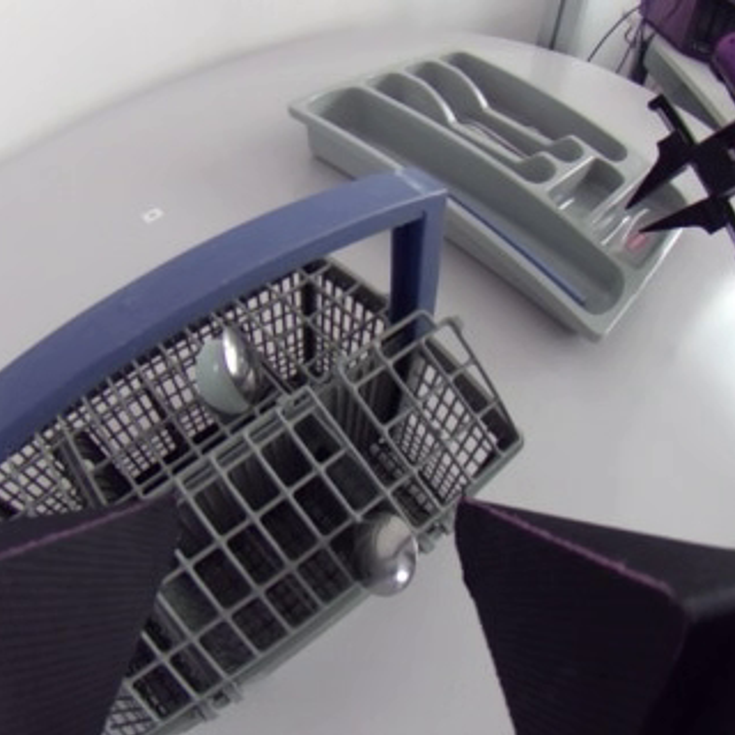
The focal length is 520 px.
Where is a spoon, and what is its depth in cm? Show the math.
Position in the image: (387, 547)
Edges: (354, 554), (416, 554)
Apparent span = 416 - 354 = 62 px
Real span ~ 2.0 cm
Depth = focal length * real span / apparent span = 520 * 2.0 / 62 = 16.8 cm
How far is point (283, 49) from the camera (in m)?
0.672
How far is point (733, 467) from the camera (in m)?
0.320
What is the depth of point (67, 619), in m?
0.062
